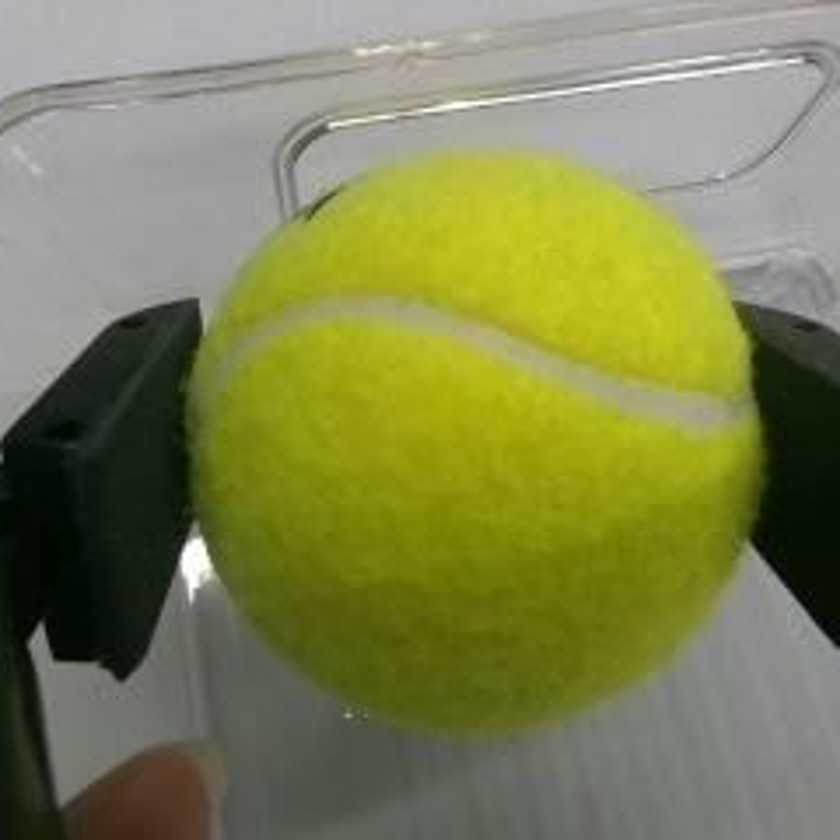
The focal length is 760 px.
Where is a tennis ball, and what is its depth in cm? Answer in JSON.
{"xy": [474, 425], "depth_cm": 7.3}
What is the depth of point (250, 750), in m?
0.13
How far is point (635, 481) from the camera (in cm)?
7.6
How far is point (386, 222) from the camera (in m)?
0.08
